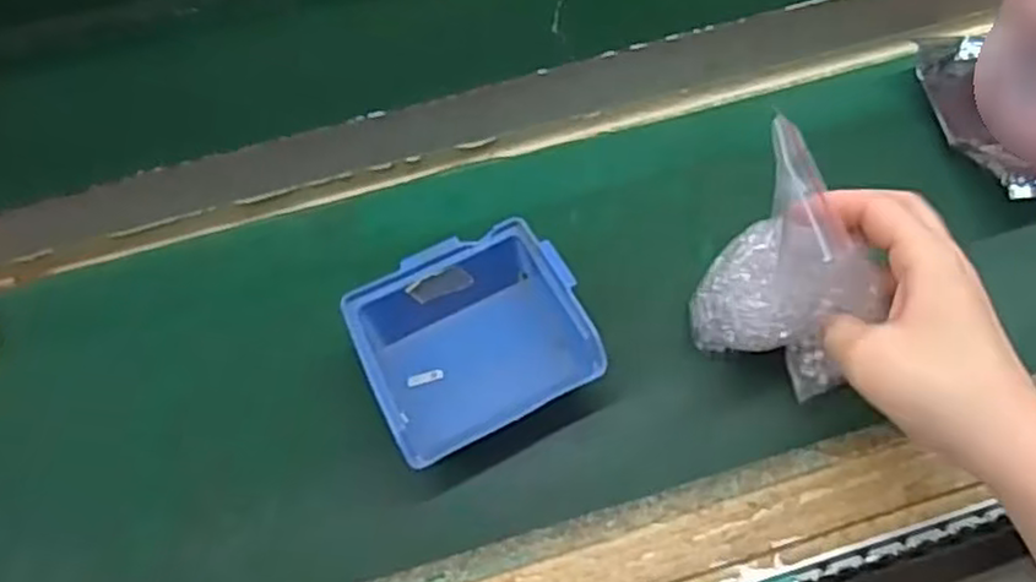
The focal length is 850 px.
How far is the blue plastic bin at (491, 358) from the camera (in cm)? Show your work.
Opposite edges: (369, 387), (575, 281)
Real span ≈ 11.6 cm
Span in the image = √((575 - 369)² + (387 - 281)²) = 232 px
Depth = focal length · real span / span in the image = 850 · 11.6 / 232 = 42.5 cm
